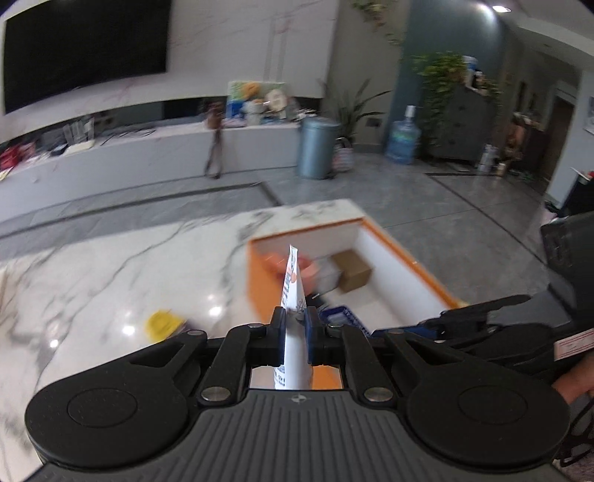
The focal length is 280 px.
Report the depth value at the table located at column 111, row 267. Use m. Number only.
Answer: 0.458
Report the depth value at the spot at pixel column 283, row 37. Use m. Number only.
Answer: 1.557
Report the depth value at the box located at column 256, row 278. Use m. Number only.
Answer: 0.389
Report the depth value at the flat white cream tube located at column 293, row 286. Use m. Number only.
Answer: 0.141
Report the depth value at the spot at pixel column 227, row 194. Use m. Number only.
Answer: 1.575
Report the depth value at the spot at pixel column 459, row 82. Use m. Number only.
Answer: 2.115
